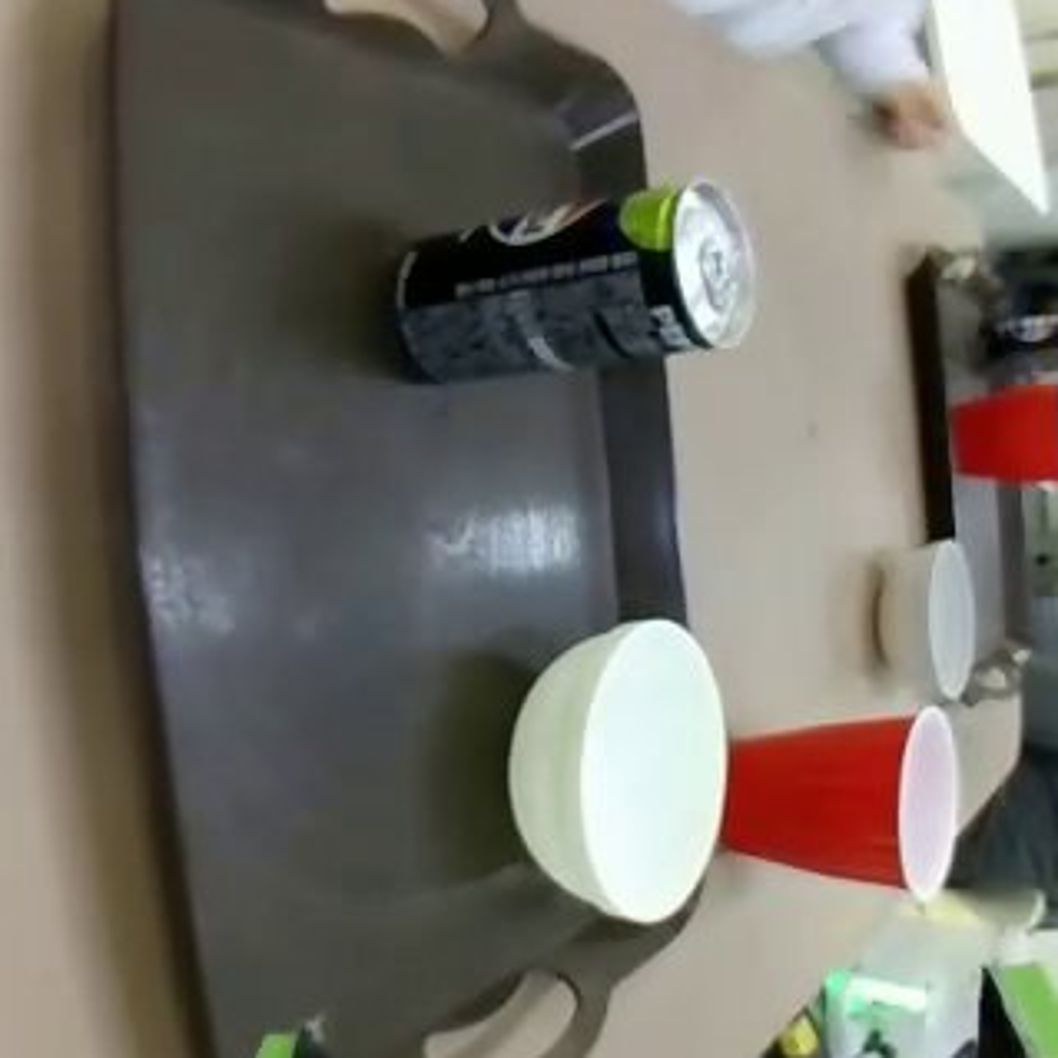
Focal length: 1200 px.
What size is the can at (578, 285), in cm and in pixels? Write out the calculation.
Actual size ≈ 11.9 cm
Opposite edges: (400, 317), (750, 256)
Size in the image = √((750 - 400)² + (317 - 256)²) = 355 px
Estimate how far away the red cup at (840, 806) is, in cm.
54.9
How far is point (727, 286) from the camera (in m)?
0.375
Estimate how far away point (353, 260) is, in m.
0.400
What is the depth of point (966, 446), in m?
0.929
